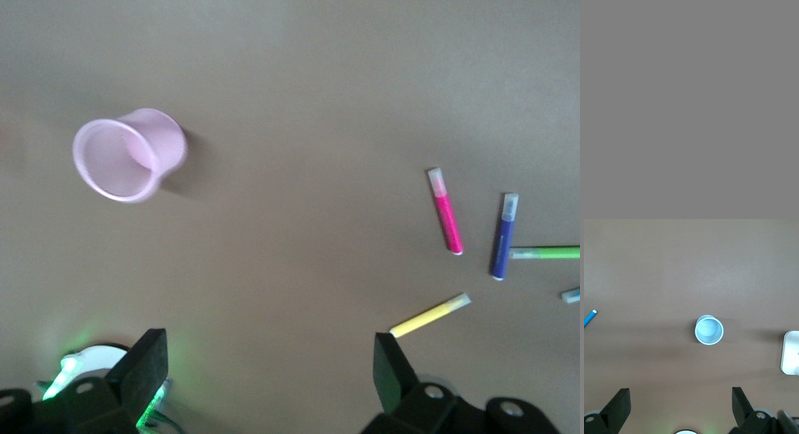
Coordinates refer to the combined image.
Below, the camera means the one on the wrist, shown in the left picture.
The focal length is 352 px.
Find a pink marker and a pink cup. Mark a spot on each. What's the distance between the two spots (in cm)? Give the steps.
Pink marker: pixel (444, 210), depth ≈ 45.9 cm
Pink cup: pixel (127, 156), depth ≈ 45.6 cm
Gap across the image ≈ 42.2 cm
Depth gap = 45.9 − 45.6 = 0.3 cm
Total distance = √(gap across the image² + depth gap²) = √(42.2² + 0.3²) = 42.2 cm
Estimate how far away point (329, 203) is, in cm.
47.5
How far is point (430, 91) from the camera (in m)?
0.403
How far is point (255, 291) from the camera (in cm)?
54.9
